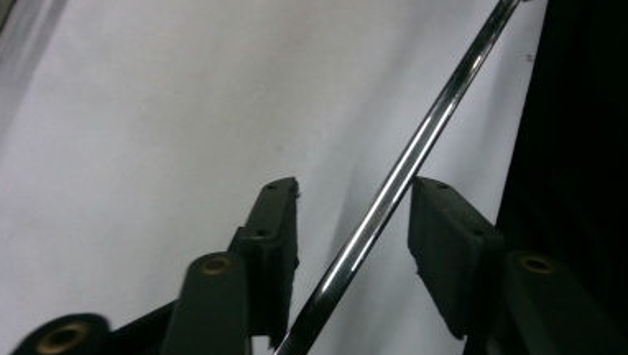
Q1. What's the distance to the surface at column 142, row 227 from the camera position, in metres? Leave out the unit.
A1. 0.152

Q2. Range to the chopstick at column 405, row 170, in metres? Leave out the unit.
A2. 0.093

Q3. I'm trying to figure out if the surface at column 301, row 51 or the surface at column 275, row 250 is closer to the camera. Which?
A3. surface at column 275, row 250

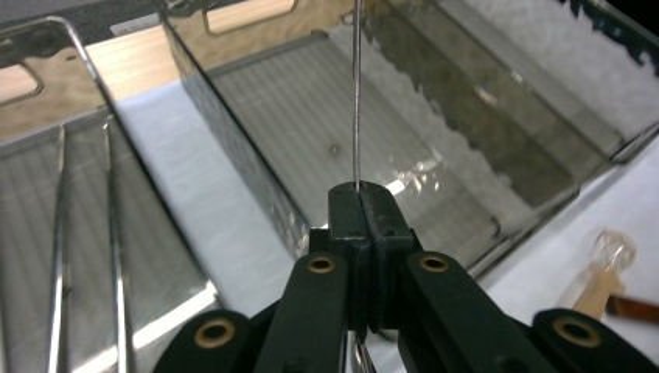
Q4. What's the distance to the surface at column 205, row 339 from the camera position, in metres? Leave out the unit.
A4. 0.054

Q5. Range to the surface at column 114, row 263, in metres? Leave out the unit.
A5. 0.212

